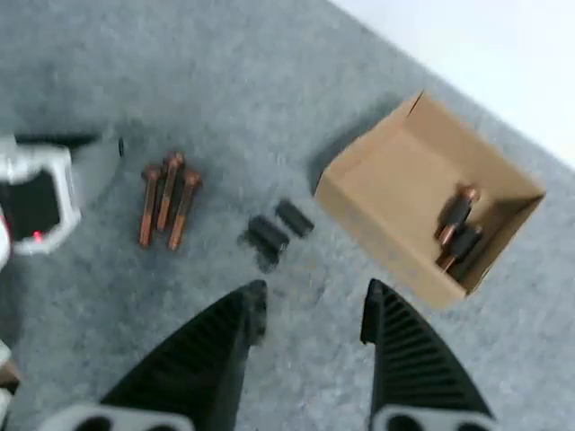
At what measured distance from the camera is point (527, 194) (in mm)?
394

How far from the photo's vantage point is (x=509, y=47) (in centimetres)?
43.3

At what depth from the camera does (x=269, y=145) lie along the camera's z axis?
1.344 feet

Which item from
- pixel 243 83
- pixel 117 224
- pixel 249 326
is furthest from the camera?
pixel 243 83

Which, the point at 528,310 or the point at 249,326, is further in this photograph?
the point at 528,310

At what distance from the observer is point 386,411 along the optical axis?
0.077 meters

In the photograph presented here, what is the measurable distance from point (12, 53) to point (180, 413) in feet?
1.553

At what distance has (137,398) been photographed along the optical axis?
3.10 inches

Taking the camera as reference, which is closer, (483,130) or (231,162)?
(231,162)

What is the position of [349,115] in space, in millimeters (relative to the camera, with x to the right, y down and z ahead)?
(56, -110, 446)

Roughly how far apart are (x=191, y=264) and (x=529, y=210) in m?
0.310

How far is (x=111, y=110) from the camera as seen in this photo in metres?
0.398

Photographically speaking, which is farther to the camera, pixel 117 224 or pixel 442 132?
pixel 442 132

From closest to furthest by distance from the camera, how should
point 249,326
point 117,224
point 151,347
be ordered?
point 249,326, point 151,347, point 117,224

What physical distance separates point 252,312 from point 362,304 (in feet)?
0.832

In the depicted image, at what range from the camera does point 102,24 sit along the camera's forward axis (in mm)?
445

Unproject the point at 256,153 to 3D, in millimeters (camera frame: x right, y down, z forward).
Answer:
(-42, -62, 403)

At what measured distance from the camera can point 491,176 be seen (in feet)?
1.351

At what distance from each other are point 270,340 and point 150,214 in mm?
148

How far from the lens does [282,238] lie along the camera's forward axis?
0.352 metres

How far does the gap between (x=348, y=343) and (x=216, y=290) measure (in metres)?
0.117

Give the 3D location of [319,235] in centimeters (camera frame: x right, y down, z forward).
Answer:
(2.0, 1.9, 37.5)

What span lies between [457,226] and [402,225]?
5.0 cm
